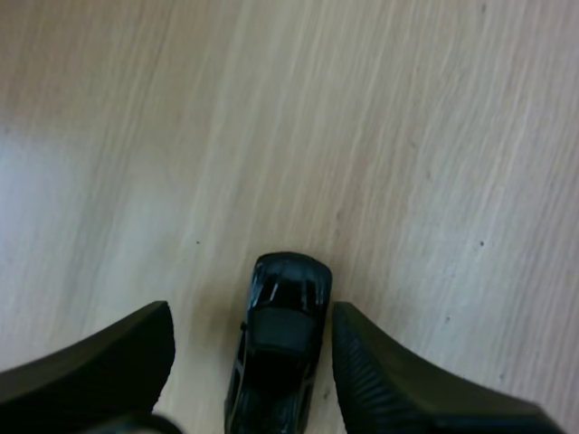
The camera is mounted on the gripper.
Input: How far from the camera would you say point <335, 324> is?
Output: ~0.119 m
Input: Tell me if point <126, 400> is farther away than the table near <406, 136>.
Output: no
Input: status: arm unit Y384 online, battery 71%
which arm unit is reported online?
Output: Y384
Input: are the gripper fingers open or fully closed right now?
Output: They're open, with a gap between them.
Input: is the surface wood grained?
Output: Yes, it has a visible wood grain.
Input: What's the depth of point <510, 308> in this frame?
Output: ~0.128 m
Input: What's the camera's distance to the car near <280, 334>?
Output: ~0.112 m
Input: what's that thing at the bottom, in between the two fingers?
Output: It looks like a small black toy car.
